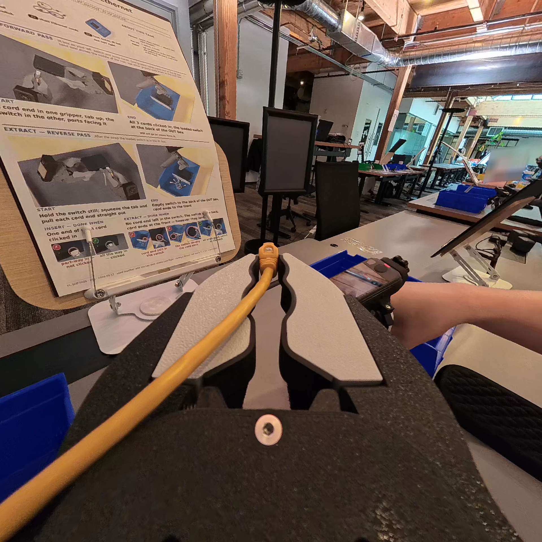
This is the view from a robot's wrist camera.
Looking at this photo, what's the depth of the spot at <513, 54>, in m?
~3.83 metres
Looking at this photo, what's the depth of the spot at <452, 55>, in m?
~4.30 metres
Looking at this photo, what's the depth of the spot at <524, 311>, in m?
~0.24 metres
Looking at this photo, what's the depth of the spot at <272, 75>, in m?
~1.68 metres
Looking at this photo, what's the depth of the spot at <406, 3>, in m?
~4.28 metres
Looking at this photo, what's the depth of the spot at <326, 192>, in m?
~1.30 metres
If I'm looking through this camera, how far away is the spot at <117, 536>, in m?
~0.04 metres
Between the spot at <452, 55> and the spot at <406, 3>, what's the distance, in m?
~1.30 metres
